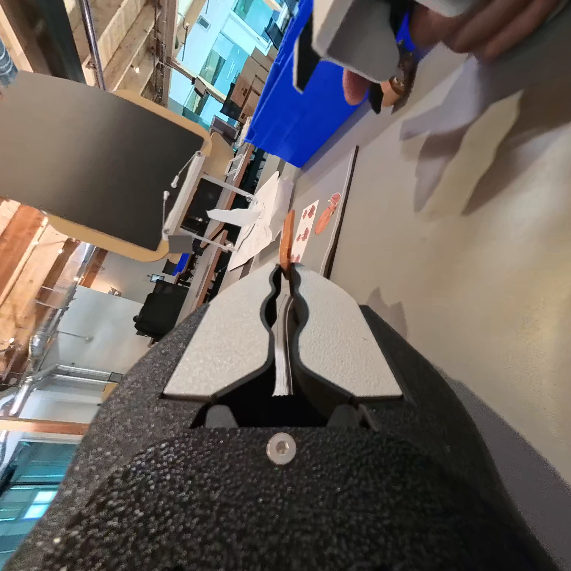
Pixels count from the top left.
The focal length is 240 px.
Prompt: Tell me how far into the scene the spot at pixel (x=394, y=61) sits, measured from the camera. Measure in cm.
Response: Looks like 15.2 centimetres.

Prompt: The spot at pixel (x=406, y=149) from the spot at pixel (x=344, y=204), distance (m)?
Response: About 0.071 metres, straight-line.

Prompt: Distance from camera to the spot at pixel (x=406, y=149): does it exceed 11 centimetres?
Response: yes

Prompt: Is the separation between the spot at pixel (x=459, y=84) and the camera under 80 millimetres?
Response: no

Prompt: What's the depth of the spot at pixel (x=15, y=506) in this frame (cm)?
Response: Roughly 466.4 centimetres.

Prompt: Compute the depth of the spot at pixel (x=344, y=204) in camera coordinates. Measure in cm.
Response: It's about 25.6 centimetres away.

